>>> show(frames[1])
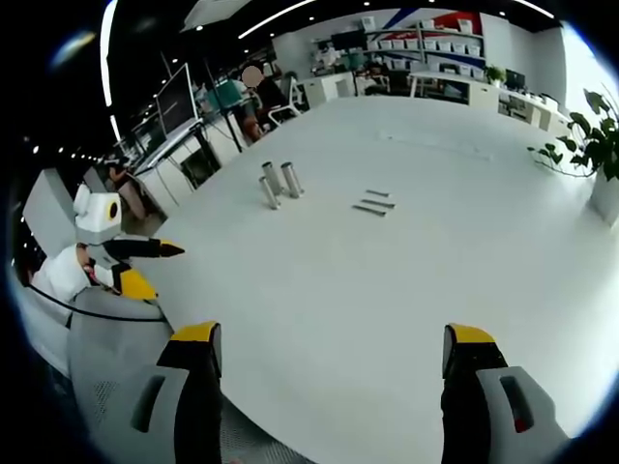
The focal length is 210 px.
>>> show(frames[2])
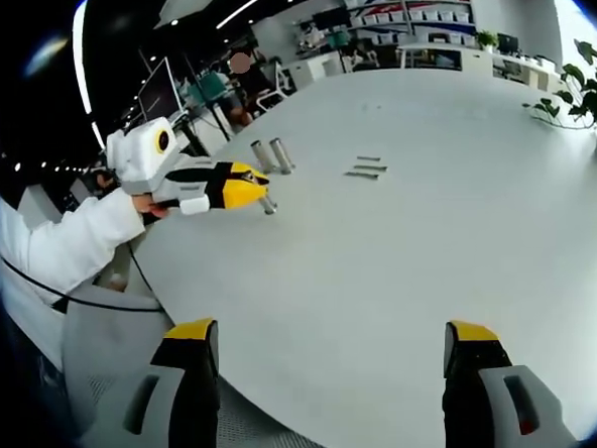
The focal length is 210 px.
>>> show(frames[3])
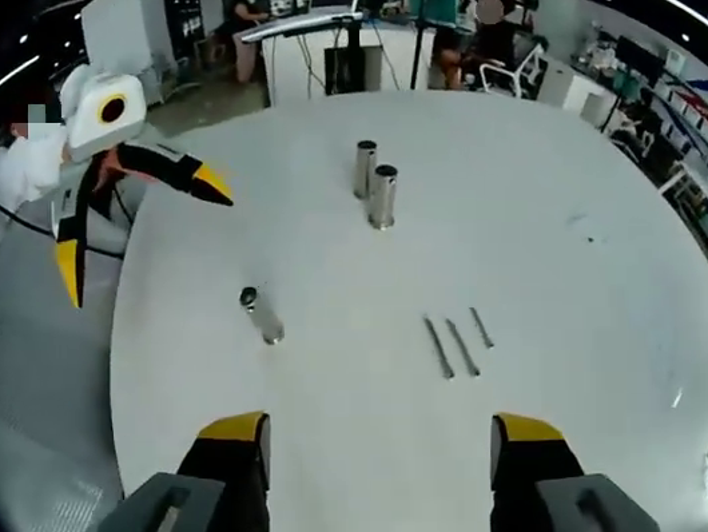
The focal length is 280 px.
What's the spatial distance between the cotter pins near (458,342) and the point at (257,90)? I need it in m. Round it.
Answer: 3.33
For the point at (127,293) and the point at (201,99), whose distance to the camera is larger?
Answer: point at (201,99)
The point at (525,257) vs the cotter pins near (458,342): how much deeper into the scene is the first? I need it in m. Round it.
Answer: 0.05
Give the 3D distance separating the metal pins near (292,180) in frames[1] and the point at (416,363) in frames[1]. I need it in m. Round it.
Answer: 0.31
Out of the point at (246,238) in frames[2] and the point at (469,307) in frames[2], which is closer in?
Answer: point at (469,307) in frames[2]
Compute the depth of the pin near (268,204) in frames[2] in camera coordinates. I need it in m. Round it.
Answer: 0.30
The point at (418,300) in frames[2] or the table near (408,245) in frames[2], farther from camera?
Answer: table near (408,245) in frames[2]
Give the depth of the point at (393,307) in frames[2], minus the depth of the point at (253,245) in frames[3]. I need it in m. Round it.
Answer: -0.11
